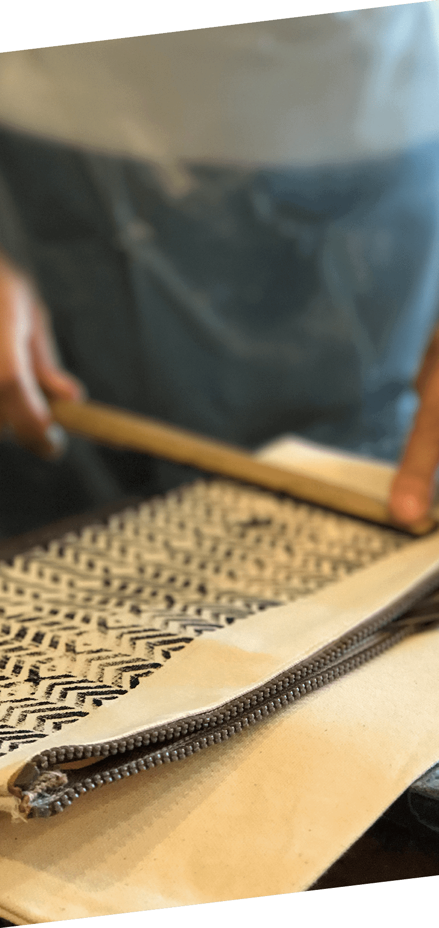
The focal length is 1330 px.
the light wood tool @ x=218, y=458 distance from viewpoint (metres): 0.918
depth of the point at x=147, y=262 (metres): 1.051
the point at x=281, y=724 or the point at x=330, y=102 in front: point at x=281, y=724
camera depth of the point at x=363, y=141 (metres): 1.042
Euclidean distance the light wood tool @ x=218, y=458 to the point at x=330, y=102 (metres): 0.317
